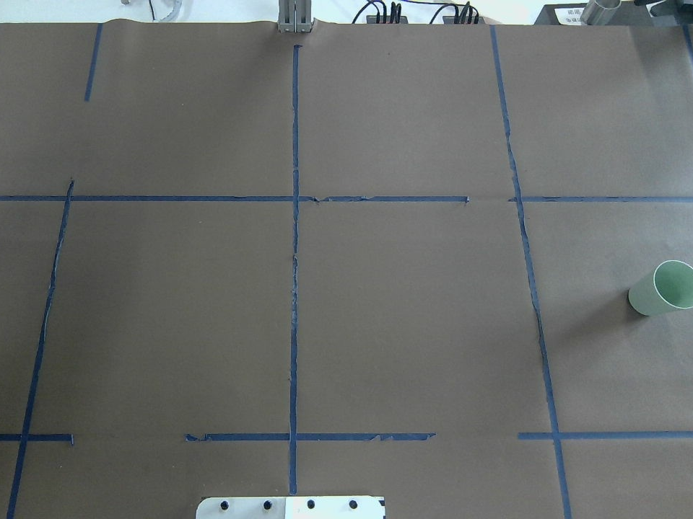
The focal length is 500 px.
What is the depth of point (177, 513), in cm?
71.6
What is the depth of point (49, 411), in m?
0.765
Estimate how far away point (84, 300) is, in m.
0.827
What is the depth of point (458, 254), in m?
0.862
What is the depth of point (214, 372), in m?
0.789
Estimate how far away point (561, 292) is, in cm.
83.7
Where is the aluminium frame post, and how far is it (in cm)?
(294, 16), 99.2 cm
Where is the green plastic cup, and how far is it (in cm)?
(673, 285), 80.5 cm
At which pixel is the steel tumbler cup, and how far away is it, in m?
(594, 14), 1.074 m
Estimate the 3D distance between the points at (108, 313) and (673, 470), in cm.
89.4
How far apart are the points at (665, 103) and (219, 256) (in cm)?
90.3
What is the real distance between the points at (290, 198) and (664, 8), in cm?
101.4
